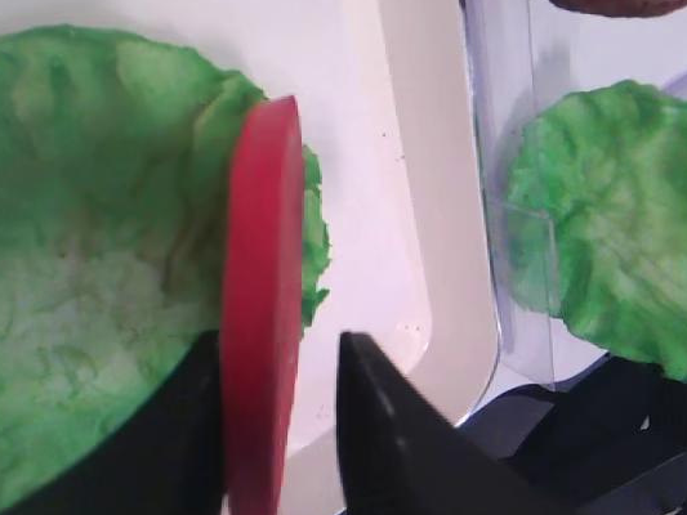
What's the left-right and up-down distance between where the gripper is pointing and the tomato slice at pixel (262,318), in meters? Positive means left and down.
(+0.004, -0.023)

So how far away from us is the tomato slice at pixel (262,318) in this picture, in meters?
0.089

